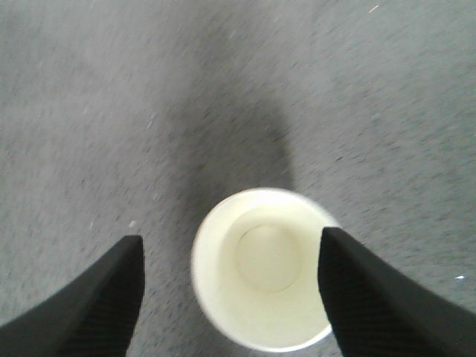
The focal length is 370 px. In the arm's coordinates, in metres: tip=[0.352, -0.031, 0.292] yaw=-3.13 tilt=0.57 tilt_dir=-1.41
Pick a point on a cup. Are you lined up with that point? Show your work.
Cup: pixel (255, 252)
Going straight down, the gripper lands at: (248, 239)
Gap right in the image: about 0.007 m
Gap up in the image: about -0.011 m
Image right, in the arm's axes = (cos(yaw), sin(yaw)) = (cos(-3.13), sin(-3.13)) = (-1.000, -0.012)
Image up, in the arm's axes = (-sin(yaw), cos(yaw)) = (0.012, -1.000)
Move = gap right * image right + gap up * image up = 0.007 * (-1.000, -0.012) + (-0.011) * (0.012, -1.000) = (-0.007, 0.011) m
New position = tip + move = (0.352, -0.031) + (-0.007, 0.011) = (0.345, -0.020) m
Distance to move = sqrt((-0.007)^2 + 0.011^2) = 0.013 m
Lined up (within 0.02 m)? 0.013 < 0.02, so yes
